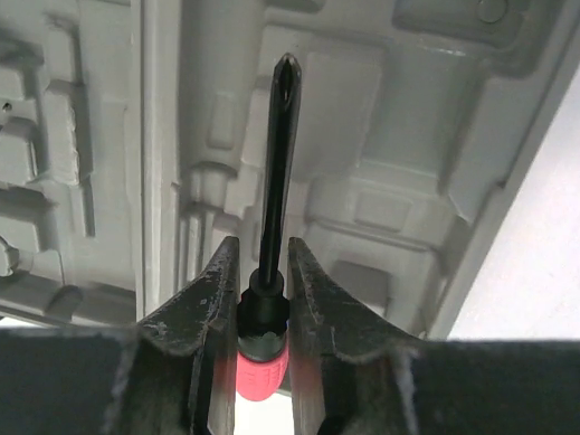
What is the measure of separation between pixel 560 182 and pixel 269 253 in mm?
112

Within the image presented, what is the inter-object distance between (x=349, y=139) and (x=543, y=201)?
0.258ft

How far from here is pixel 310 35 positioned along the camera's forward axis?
0.137 m

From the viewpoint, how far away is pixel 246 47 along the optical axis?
0.462 feet

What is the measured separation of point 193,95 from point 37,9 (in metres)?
0.066

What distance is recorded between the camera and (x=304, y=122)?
150 mm

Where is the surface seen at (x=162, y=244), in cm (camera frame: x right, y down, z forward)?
(-5.3, 1.1, 18.0)

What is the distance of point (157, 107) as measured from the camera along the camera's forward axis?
0.150 metres

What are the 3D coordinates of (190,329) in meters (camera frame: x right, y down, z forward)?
(-0.017, 0.019, 0.075)

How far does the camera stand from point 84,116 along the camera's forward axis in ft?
0.561

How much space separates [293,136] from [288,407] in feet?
0.624

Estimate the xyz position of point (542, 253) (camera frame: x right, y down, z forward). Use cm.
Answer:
(10.0, 1.4, 17.7)

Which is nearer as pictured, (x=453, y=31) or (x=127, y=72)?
(x=453, y=31)

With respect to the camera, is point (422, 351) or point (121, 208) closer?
point (422, 351)

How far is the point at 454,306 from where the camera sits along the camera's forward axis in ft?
0.561

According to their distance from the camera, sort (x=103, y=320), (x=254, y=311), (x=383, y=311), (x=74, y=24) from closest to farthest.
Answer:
(x=254, y=311) < (x=74, y=24) < (x=383, y=311) < (x=103, y=320)

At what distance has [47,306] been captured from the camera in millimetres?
225

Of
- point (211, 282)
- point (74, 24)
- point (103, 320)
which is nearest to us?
point (211, 282)

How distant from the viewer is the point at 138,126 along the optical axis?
0.155 meters

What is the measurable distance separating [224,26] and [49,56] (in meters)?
0.071

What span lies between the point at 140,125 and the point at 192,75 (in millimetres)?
26

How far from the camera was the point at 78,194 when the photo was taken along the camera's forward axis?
19.2 cm

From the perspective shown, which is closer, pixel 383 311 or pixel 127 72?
pixel 127 72
